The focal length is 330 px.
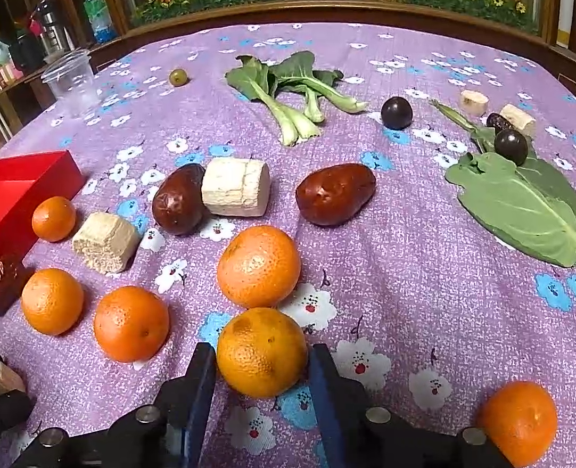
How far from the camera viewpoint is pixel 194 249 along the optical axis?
0.550ft

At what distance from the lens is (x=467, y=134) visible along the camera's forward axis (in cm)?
23.6

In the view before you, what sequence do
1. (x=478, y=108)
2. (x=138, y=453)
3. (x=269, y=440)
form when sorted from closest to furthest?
(x=138, y=453), (x=269, y=440), (x=478, y=108)

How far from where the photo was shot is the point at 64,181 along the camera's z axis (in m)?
0.214

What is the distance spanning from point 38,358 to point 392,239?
0.198 metres

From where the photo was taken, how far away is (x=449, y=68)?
35.7cm

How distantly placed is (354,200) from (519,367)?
11.4cm

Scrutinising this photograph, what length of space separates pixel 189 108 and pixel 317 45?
24.6 cm

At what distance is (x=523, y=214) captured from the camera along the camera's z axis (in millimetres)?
161

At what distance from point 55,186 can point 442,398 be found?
0.280 m

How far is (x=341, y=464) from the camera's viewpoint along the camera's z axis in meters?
0.060

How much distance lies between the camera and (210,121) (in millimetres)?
272

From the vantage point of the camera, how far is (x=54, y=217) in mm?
176

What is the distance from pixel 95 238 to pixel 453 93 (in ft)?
1.153

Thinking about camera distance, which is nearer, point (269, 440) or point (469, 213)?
point (269, 440)

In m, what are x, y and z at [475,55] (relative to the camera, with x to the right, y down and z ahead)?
(0.307, -0.295, 0.408)

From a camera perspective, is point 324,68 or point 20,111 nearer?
point 324,68

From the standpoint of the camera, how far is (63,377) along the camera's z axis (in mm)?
119

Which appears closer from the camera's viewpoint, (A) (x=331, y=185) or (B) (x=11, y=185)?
(A) (x=331, y=185)

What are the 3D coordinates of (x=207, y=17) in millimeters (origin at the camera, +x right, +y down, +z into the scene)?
(-289, -861, 1051)

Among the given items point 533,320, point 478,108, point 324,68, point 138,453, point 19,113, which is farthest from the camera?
point 19,113

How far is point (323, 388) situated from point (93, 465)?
6.7cm

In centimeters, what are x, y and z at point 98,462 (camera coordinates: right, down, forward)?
(-4.4, 5.3, 5.3)
